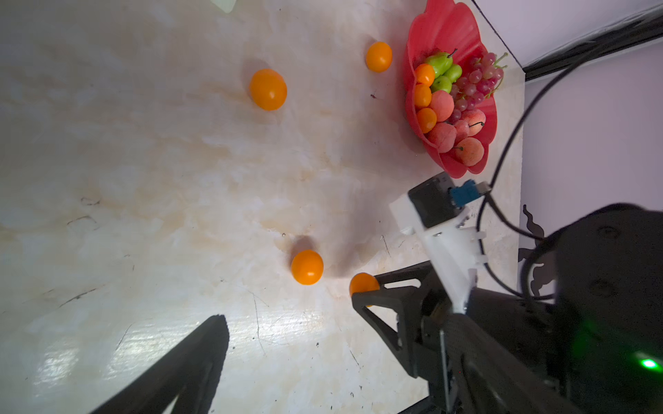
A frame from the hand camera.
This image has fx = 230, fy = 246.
The actual distance between the red scalloped fruit bowl near 443,29 and the orange near 307,266 is close to 39.3 centimetres.
The image puts the red scalloped fruit bowl near 443,29 at a depth of 36.4 centimetres.
The breadth of the orange near 307,266 is about 3.1 centimetres.
